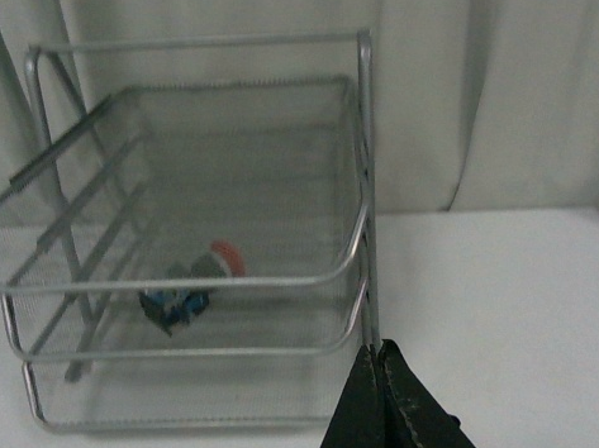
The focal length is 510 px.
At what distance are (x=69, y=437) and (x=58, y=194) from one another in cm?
20.2

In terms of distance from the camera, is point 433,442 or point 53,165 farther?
point 53,165

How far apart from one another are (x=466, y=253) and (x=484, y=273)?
40mm

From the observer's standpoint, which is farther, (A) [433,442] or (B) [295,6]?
(B) [295,6]

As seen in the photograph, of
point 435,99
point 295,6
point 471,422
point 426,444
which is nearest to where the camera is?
point 426,444

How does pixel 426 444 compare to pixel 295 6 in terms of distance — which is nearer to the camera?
pixel 426 444

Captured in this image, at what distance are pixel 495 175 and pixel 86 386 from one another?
0.512 m

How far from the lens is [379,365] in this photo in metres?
0.087

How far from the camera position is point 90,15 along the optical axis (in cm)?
54.1

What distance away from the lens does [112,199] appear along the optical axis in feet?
1.727

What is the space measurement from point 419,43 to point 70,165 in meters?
0.379

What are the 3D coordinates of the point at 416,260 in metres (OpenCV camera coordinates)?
(0.135, 0.042, 0.579)

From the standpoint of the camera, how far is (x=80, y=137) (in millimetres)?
465

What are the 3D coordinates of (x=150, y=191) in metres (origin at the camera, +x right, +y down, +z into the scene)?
(-0.189, -0.041, 0.649)

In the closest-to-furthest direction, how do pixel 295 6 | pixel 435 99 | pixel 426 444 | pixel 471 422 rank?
pixel 426 444 < pixel 471 422 < pixel 295 6 < pixel 435 99

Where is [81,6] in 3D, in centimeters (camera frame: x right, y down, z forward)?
(-22.5, -22.5, 53.4)

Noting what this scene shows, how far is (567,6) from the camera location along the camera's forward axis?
519 millimetres

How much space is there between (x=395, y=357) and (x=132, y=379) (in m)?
0.425

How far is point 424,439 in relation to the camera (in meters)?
0.069

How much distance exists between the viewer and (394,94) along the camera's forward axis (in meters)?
0.586

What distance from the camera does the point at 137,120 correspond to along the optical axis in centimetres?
60.1

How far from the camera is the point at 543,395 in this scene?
0.412 meters

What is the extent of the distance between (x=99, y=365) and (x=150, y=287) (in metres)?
0.211
